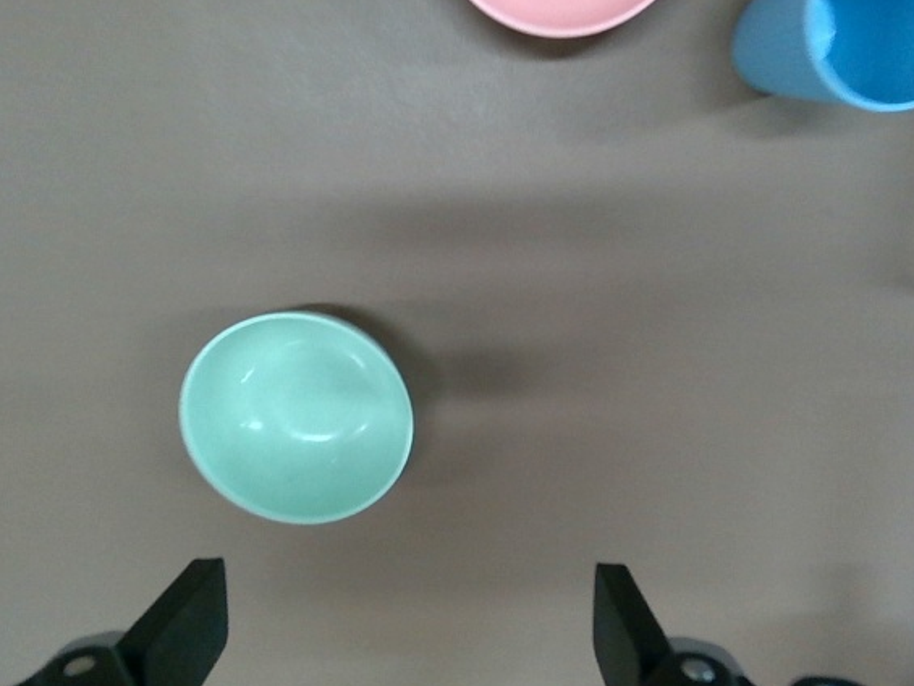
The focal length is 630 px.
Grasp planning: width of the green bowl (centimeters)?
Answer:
13.6 cm
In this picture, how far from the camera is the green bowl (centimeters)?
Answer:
41.3 cm
